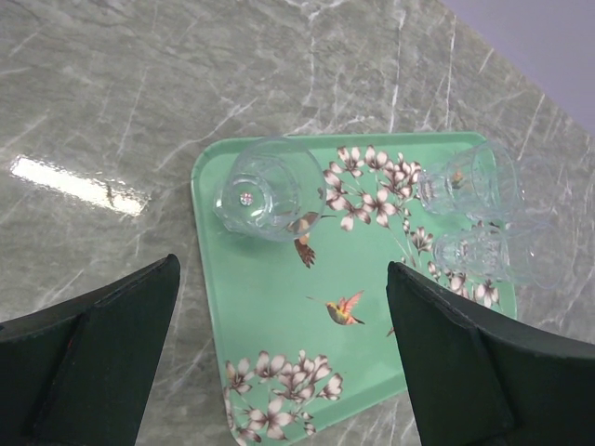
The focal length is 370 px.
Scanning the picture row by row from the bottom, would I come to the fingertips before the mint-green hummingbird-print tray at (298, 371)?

no

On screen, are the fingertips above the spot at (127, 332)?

yes

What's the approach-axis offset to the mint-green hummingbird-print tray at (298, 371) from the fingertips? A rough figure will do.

4 cm

